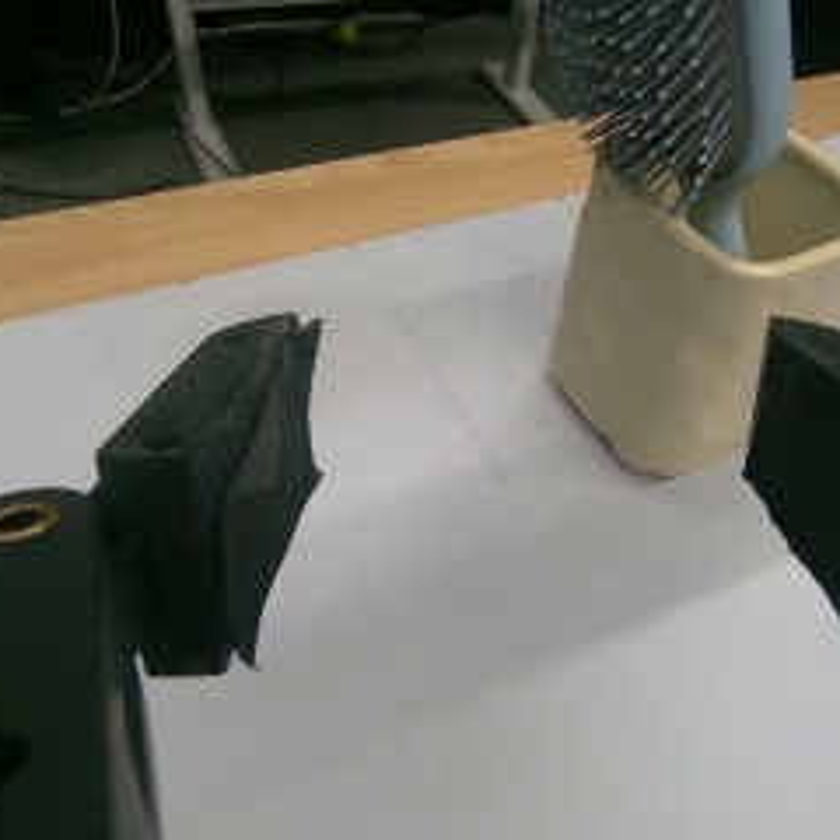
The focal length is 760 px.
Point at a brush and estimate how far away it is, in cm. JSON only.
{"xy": [677, 68], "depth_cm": 19.4}
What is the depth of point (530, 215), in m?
0.405
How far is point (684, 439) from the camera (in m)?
0.274
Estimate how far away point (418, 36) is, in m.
2.011
